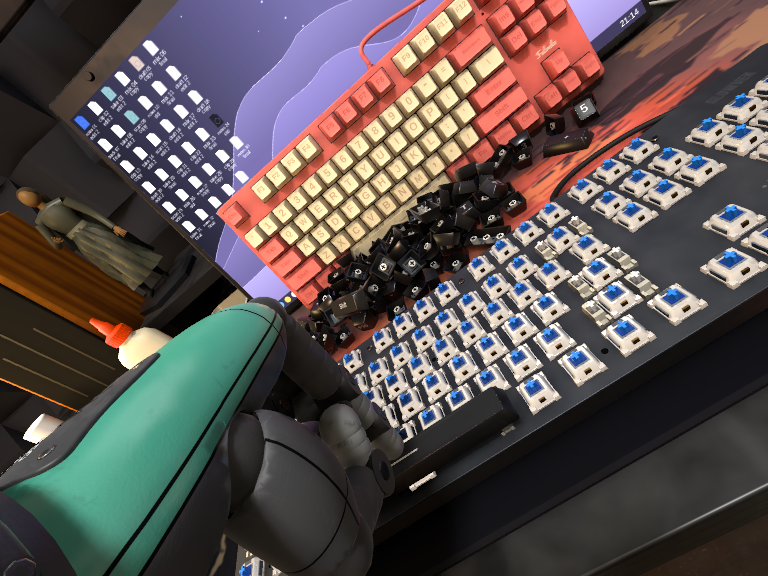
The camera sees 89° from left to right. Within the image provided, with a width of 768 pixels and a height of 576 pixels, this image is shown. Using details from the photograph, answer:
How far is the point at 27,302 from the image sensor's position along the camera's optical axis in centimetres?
42.6

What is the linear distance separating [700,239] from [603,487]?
0.12 m

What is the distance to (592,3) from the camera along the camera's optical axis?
0.35m

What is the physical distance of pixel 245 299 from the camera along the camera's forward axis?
55.3cm

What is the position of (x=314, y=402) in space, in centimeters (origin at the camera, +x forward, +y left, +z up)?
(16.7, 3.0, -4.9)

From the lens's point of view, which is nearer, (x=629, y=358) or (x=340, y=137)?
(x=629, y=358)

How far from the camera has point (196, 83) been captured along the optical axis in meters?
0.35

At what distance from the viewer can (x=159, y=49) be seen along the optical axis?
343 millimetres

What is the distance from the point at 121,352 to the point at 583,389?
48.6 cm

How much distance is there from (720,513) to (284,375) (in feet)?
0.56

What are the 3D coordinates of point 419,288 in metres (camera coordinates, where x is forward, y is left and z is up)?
(0.318, -0.029, 0.000)

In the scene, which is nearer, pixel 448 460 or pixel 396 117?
pixel 448 460

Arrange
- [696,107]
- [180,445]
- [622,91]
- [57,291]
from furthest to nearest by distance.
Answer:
[57,291], [622,91], [696,107], [180,445]

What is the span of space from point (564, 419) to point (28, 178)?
92.3cm

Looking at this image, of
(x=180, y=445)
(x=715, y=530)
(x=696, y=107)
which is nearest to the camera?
(x=180, y=445)

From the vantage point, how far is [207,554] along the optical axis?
0.07 meters

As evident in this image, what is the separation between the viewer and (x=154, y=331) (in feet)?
1.54

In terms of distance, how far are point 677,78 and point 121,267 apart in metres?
0.60

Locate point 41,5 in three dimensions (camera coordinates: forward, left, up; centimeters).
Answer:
(58.5, 51.8, 42.7)

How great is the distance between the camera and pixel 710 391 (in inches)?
6.27

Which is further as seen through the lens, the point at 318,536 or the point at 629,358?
the point at 629,358

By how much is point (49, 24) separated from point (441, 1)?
63.7 cm

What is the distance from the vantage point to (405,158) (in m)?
0.36
